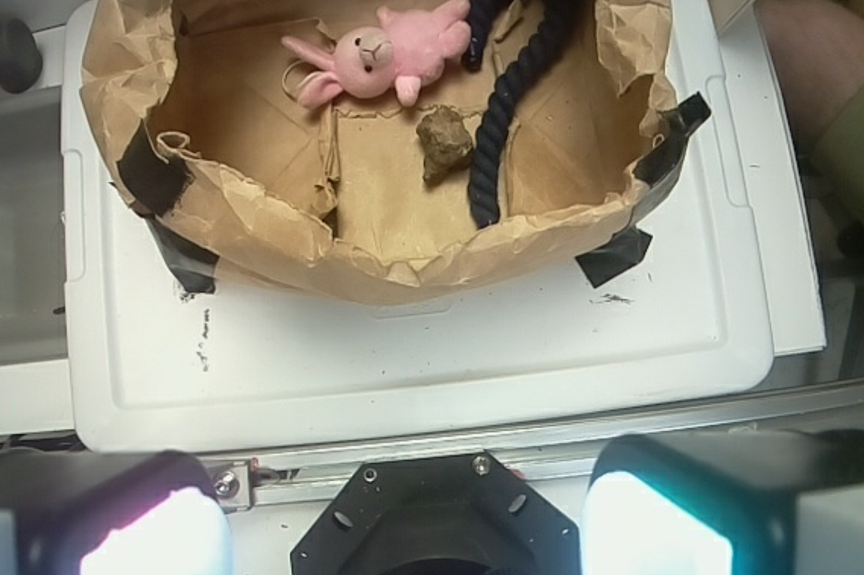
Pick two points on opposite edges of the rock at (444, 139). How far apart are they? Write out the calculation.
True size ~ 3.5 cm
Edge pixels: (439, 107), (450, 171)
Apparent size = sqrt((450 - 439)**2 + (171 - 107)**2) = 65 px
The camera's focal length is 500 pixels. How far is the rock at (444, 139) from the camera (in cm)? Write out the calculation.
Depth = focal length * true size / apparent size = 500 * 3.5 / 65 = 26.9 cm
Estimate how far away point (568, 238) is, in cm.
17.0
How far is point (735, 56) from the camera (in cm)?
29.3
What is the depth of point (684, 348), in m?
0.28
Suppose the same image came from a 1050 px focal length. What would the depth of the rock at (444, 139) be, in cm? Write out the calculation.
Depth = focal length * true size / apparent size = 1050 * 3.5 / 65 = 56.5 cm
